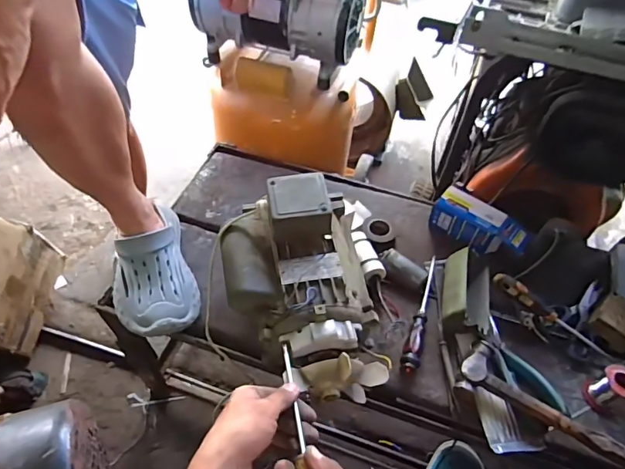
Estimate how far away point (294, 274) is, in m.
0.537
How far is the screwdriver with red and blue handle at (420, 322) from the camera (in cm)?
73.8
